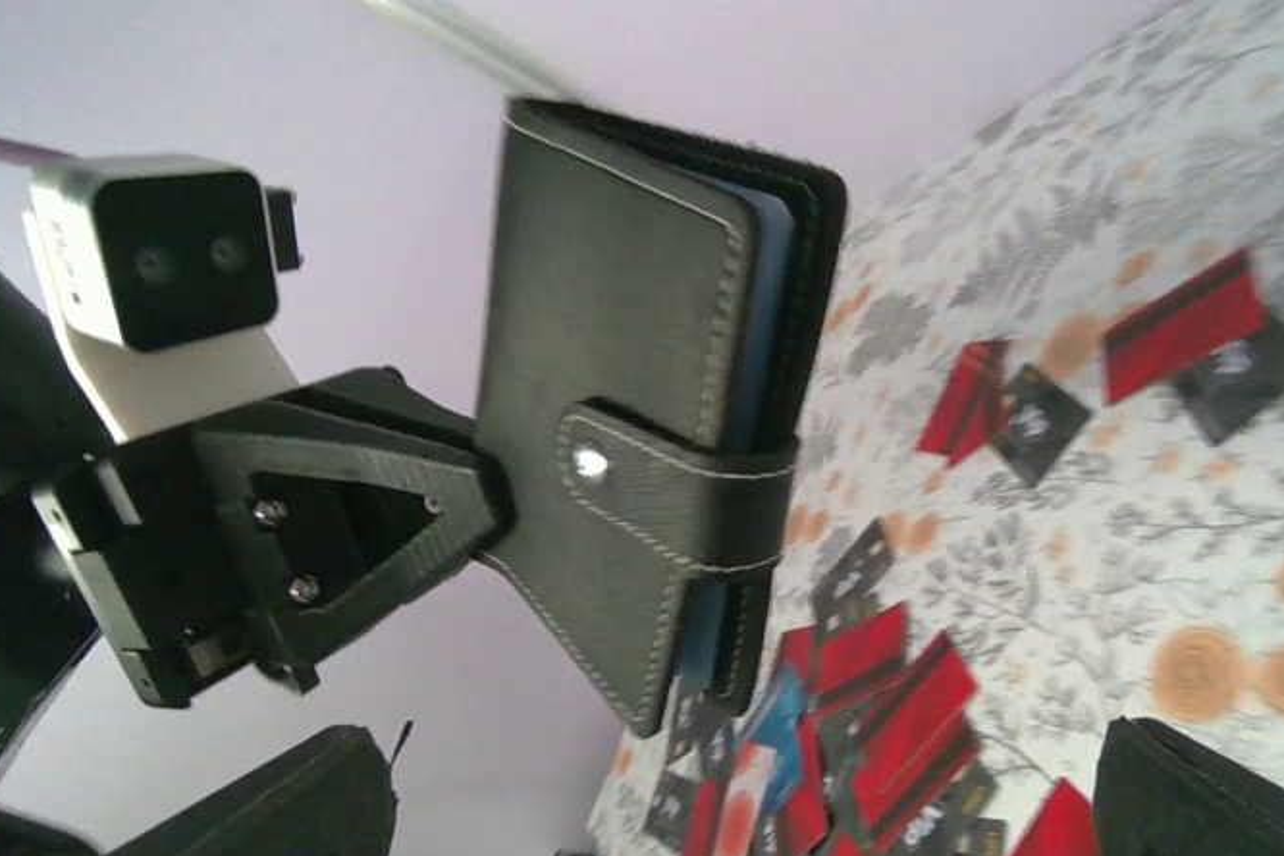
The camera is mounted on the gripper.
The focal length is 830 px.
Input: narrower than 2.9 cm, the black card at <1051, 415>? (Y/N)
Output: N
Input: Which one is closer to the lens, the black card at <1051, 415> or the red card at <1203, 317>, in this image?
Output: Should be the red card.
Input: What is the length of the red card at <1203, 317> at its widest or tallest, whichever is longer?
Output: Around 7.9 cm long.
